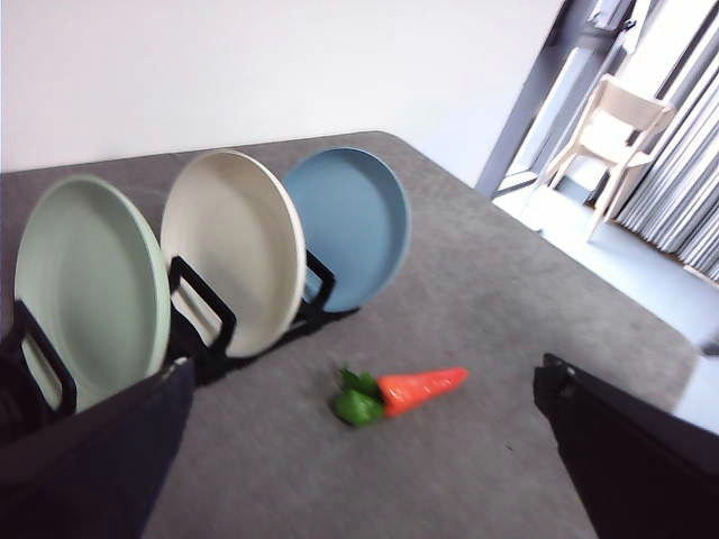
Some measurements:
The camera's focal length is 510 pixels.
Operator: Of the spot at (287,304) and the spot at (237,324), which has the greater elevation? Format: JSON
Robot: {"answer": "spot at (287,304)"}
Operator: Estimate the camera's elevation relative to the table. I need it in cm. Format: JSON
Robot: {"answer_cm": 43.9}
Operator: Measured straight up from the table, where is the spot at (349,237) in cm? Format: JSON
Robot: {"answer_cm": 9.8}
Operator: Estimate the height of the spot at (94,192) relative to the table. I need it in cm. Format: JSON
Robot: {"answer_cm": 17.8}
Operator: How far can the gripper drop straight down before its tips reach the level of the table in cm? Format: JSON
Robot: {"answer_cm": 34.0}
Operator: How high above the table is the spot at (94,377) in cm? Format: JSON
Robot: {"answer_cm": 4.1}
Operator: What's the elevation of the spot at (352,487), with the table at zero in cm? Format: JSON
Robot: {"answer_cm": 0.0}
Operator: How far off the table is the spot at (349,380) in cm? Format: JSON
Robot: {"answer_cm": 3.2}
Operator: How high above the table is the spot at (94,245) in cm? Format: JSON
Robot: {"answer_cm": 12.8}
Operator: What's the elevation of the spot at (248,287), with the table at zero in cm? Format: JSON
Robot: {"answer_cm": 9.2}
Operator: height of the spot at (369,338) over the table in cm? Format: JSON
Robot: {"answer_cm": 0.0}
